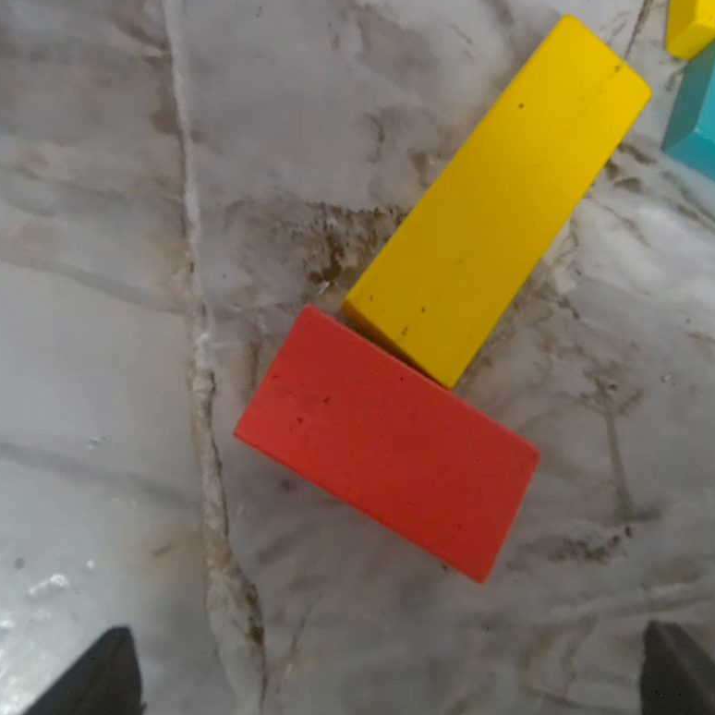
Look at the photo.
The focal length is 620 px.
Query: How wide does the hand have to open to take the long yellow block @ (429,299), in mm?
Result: The real-world width of the long yellow block @ (429,299) is close to 30 mm.
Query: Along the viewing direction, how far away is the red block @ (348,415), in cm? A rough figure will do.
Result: From where the picture was taken, the red block @ (348,415) is about 13 cm away.
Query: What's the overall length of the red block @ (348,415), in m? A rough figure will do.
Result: The actual length of the red block @ (348,415) is close to 0.06 m.
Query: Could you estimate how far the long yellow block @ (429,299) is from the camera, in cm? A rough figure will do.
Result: The distance between the lens and the long yellow block @ (429,299) is 14 cm.
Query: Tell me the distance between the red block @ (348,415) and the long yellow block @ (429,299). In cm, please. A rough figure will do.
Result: The estimated distance from the long yellow block @ (429,299) to the red block @ (348,415) is 3 cm.
